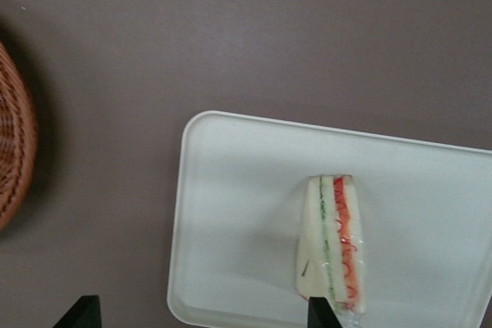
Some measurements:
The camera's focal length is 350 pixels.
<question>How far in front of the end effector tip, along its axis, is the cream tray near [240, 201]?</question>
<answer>For the fingertips to be even with the cream tray near [240, 201], the arm must advance 24.7 centimetres.</answer>
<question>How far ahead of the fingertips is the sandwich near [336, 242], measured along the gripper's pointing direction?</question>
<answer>The forward offset of the sandwich near [336, 242] from the gripper's fingertips along the gripper's axis is 18.1 centimetres.</answer>
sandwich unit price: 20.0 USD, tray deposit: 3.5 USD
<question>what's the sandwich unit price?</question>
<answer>20.0 USD</answer>
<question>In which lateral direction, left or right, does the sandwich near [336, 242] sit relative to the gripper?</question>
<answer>From the hand's current position, the sandwich near [336, 242] is to the right.</answer>
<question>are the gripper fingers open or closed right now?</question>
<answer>They're open, with a wide gap between them.</answer>
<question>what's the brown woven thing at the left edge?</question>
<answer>a wicker basket</answer>
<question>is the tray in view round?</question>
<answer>No, it's rectangular with rounded corners.</answer>
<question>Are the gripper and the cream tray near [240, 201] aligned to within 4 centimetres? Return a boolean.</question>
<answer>true</answer>
